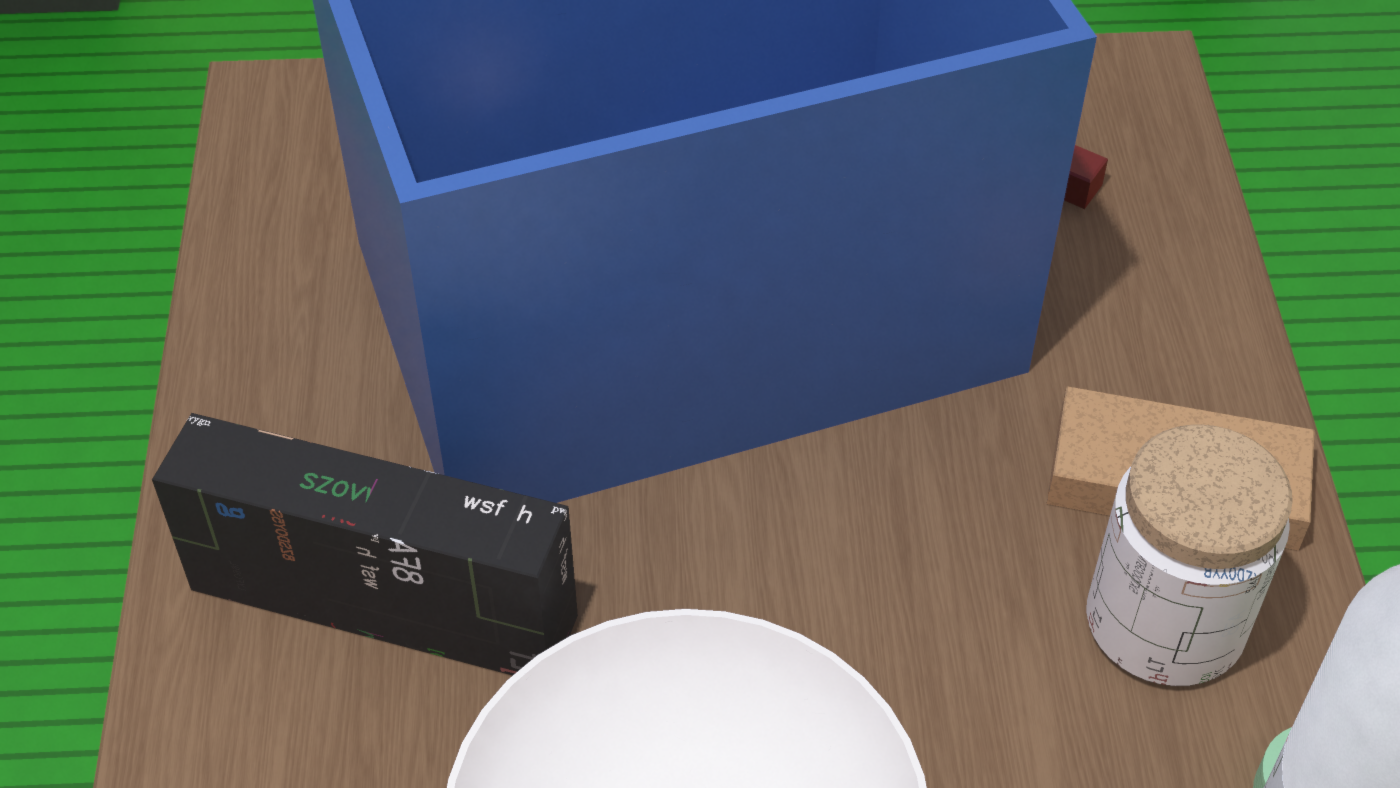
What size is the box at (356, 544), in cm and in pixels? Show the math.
True size ≈ 18.7 cm
Edge pixels: (157, 495), (575, 599)
Apparent size = √((575 - 157)² + (599 - 495)²) = 431 px
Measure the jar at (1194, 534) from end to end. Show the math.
True size ≈ 11.9 cm
Edge pixels: (1138, 675), (1235, 432)
Apparent size = √((1235 - 1138)² + (675 - 432)²) = 262 px
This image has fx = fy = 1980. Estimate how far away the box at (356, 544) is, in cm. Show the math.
Depth = focal length × true size / apparent size = 1980 × 18.7 / 431 = 85.9 cm
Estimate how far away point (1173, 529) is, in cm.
80.9
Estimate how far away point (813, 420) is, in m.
0.969
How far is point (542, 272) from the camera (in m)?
0.824
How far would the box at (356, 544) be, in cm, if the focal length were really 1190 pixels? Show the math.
Depth = focal length × true size / apparent size = 1190 × 18.7 / 431 = 51.6 cm
